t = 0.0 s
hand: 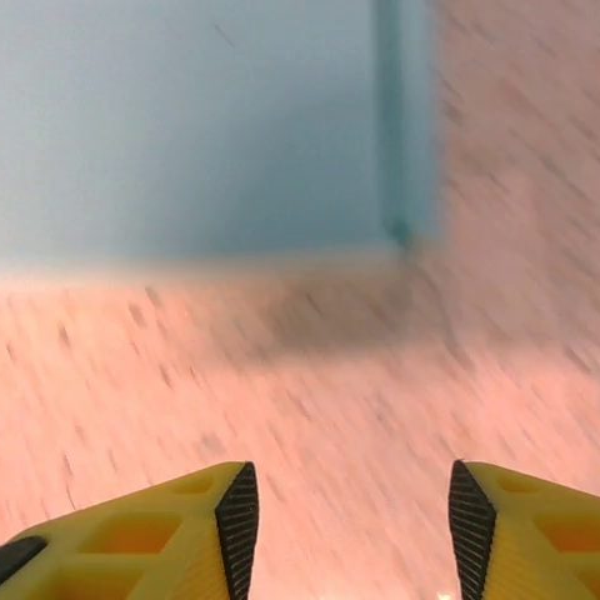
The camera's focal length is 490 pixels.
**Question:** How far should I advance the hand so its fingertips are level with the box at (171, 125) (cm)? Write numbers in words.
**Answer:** two centimetres

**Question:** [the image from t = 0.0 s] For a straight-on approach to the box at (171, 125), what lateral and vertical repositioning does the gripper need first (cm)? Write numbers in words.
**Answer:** three centimetres to the left, then six centimetres up

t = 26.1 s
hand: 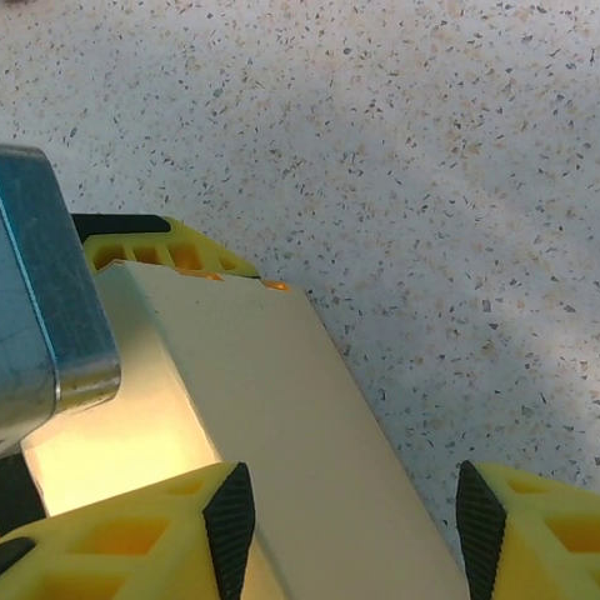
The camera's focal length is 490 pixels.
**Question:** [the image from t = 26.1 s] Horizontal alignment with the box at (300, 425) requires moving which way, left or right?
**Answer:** left

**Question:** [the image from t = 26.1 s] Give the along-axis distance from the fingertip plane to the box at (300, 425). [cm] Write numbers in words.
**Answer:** four centimetres

